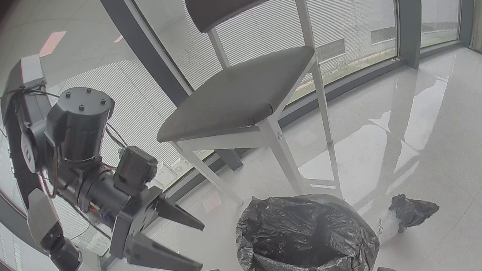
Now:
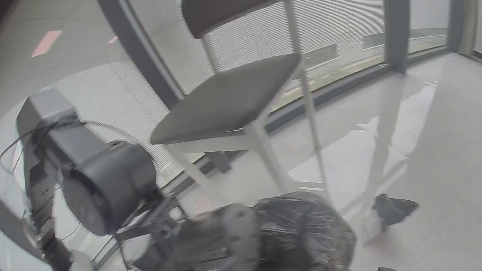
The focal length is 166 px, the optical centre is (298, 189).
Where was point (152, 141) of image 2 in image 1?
[160, 138]
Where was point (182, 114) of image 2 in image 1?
[191, 109]
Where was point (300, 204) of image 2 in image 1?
[319, 205]
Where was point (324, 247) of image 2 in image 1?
[345, 248]
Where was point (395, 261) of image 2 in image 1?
[410, 264]
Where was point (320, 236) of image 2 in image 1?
[341, 237]
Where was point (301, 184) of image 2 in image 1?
[312, 181]
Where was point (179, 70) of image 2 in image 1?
[187, 66]
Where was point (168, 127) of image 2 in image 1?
[177, 123]
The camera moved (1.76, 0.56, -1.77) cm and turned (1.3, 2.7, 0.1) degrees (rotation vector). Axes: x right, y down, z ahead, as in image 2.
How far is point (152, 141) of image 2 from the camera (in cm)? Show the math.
Same point in image 1: (160, 138)
Lens distortion: too large to triangulate
Estimated depth ~ 34.8 cm
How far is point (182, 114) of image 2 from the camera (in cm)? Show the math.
Same point in image 1: (191, 109)
Lens distortion: too large to triangulate
Estimated depth ~ 34.0 cm
